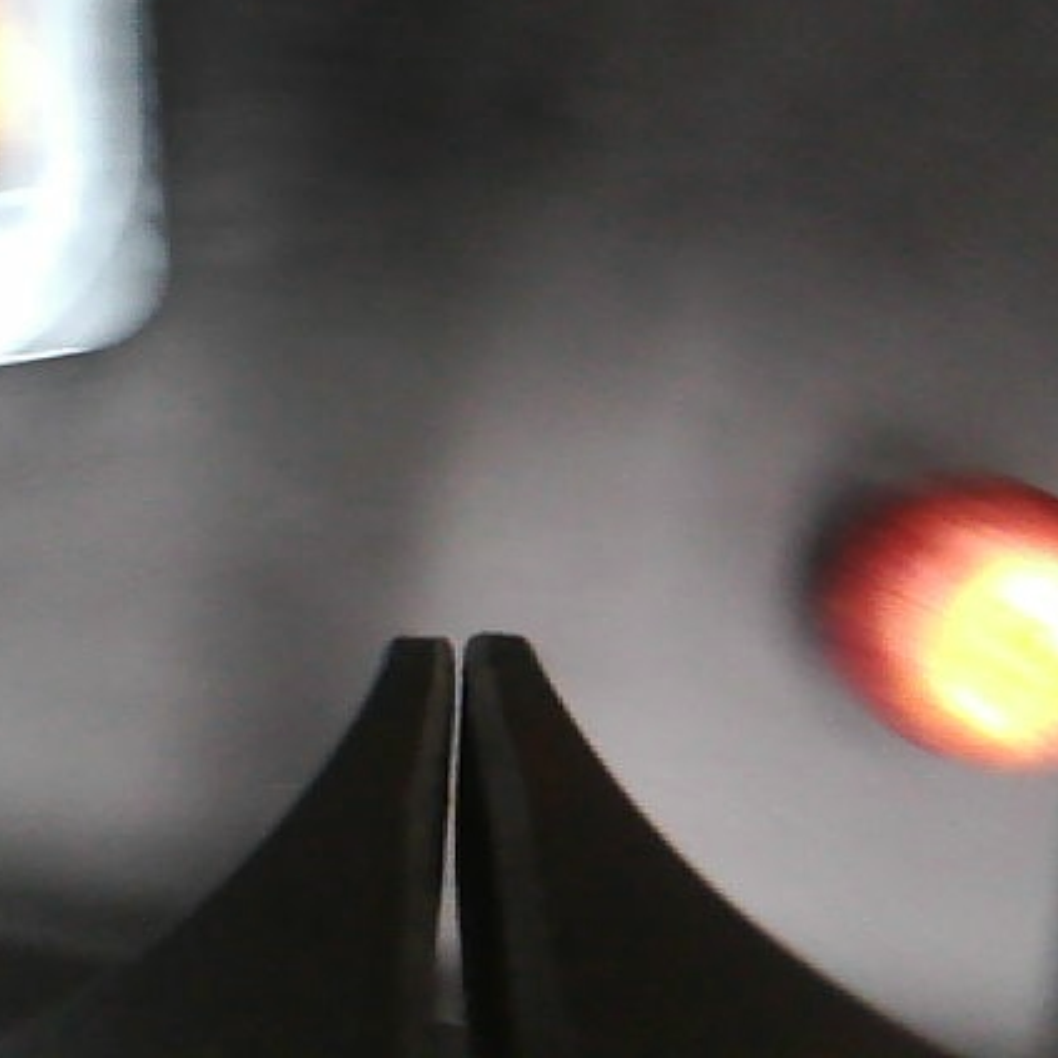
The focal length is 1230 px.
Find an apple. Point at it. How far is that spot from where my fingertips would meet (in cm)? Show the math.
Where the fingertips would meet: at (463, 731), depth ≈ 12.0 cm
Apple: at (999, 626), depth ≈ 31.7 cm
Forward = object depth - fingertip depth = 31.7 - 12.0 = 19.7 cm
Right of the fingertips ≈ 13.6 cm
Down from the fingertips ≈ 2.2 cm
Total distance = √(forward² + right² + down²) = √(19.7² + 13.6² + 2.2²) = 24.0 cm
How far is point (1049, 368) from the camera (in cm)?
39.3
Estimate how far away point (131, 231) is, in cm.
40.0
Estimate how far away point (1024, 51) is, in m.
0.401
